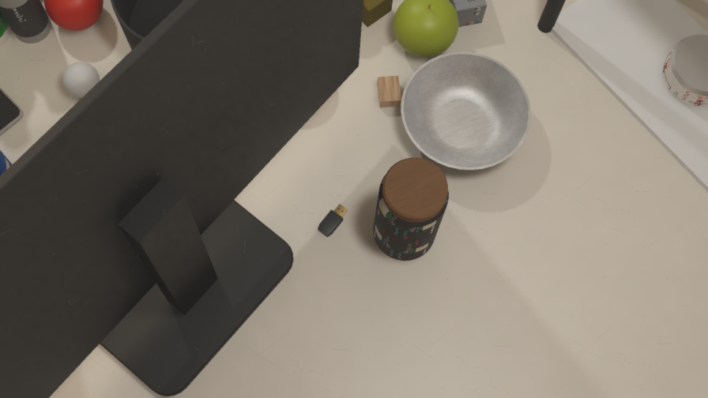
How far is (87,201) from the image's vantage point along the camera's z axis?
2.332 ft

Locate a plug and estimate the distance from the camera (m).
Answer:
[332,220], 1.075 m

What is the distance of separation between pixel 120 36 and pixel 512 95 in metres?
0.490

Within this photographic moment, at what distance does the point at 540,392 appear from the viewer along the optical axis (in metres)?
1.023

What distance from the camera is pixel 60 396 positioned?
1.006 meters

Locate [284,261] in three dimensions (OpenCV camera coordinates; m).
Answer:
(-0.079, 0.071, 1.055)

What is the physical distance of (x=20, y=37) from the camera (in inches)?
44.96

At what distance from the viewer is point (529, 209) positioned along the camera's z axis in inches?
43.18

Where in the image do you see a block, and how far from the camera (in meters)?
[389, 91], 1.126 meters

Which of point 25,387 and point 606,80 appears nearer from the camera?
point 25,387

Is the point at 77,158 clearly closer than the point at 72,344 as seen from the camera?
Yes

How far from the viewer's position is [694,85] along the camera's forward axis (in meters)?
1.111

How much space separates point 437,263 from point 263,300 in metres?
0.203

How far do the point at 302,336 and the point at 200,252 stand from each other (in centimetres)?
17.5

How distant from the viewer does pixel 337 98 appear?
1139mm

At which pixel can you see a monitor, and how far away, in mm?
(126, 207), 778 mm

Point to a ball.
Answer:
[80, 78]

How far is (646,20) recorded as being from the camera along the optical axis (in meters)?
1.181

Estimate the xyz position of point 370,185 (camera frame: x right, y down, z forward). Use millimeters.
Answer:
(20, -15, 1101)

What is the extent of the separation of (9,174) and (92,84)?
0.522 meters
